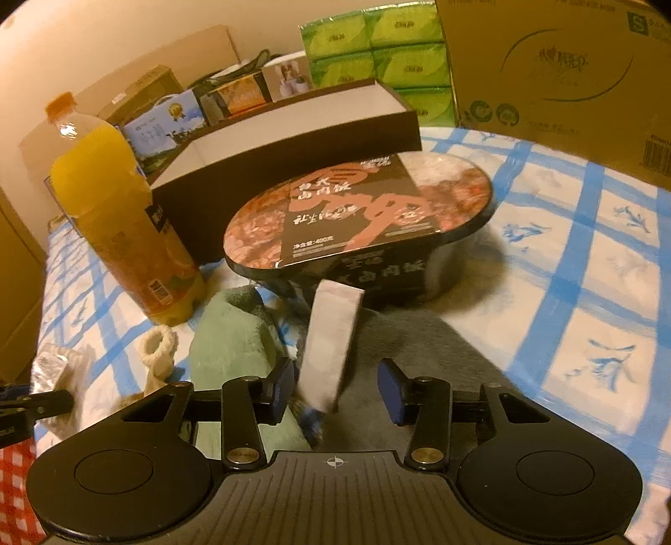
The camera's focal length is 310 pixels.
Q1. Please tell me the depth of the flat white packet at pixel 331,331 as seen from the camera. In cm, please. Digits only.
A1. 19.7

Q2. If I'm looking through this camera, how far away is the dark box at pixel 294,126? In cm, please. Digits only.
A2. 47.9

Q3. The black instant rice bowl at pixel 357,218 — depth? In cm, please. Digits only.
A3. 20.5

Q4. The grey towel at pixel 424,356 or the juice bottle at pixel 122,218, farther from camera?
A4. juice bottle

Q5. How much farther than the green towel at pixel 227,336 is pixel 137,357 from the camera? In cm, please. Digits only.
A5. 10.7

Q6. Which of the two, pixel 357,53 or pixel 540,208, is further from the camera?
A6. pixel 357,53

